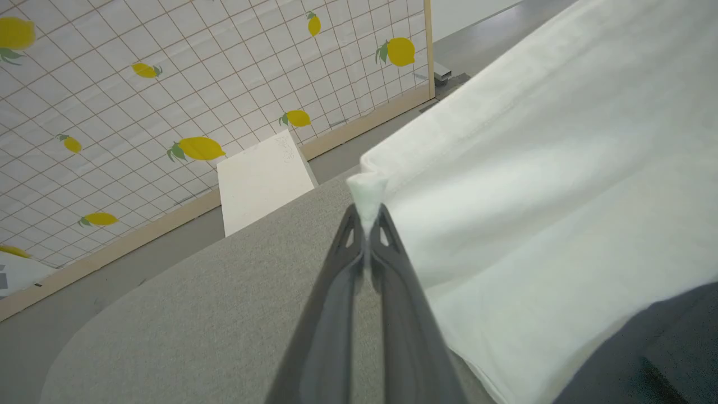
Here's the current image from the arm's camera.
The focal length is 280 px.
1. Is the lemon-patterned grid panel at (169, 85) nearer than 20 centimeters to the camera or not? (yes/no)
no
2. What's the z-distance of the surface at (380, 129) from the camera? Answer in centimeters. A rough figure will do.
~89 centimeters
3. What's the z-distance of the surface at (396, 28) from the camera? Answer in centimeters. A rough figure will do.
~70 centimeters
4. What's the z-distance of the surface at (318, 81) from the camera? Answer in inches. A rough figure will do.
~28 inches
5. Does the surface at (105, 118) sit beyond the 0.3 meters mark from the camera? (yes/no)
yes
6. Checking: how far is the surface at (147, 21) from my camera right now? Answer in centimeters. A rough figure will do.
~49 centimeters
